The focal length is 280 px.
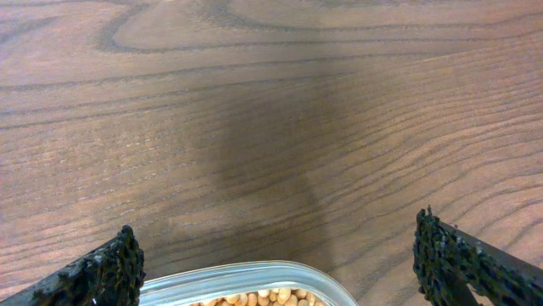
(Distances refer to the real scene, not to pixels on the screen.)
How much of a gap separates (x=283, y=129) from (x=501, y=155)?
0.181 m

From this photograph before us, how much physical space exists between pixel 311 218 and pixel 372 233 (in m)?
0.046

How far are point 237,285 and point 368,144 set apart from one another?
14.9 cm

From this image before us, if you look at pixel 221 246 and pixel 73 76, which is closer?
pixel 221 246

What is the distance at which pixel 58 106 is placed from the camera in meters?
0.211

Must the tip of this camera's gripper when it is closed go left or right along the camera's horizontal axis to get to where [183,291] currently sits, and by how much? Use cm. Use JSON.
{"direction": "left", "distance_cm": 3.8}

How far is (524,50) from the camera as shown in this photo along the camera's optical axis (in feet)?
0.836

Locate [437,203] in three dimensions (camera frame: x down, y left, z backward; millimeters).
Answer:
(40, -130, -211)

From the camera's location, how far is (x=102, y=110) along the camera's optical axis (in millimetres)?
212

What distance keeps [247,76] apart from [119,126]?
0.352 feet

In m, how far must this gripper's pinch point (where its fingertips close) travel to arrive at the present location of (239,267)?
0.041

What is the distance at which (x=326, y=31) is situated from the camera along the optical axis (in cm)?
24.5

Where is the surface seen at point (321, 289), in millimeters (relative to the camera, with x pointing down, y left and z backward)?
(65, -25, -130)

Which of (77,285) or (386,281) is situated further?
(386,281)

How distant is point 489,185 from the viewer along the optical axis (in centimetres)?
21.8

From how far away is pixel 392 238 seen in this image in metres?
0.202

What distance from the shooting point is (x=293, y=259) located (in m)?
0.194

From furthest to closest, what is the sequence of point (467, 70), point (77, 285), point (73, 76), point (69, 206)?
point (467, 70), point (73, 76), point (69, 206), point (77, 285)

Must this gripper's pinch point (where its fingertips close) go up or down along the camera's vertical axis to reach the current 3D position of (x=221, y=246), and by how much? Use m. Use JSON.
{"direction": "down", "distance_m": 0.031}

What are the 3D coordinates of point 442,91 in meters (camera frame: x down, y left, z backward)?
(-0.052, -0.151, -0.237)

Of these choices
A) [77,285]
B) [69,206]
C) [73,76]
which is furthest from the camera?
[73,76]

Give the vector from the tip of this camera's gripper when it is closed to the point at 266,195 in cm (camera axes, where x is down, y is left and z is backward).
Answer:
(-0.3, 0.1, -10.9)

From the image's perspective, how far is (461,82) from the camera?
241mm

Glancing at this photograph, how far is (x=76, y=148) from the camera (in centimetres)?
20.4

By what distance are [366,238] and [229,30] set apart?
20.3cm

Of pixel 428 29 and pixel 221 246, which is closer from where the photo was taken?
pixel 221 246

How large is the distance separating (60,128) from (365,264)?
24.7 cm
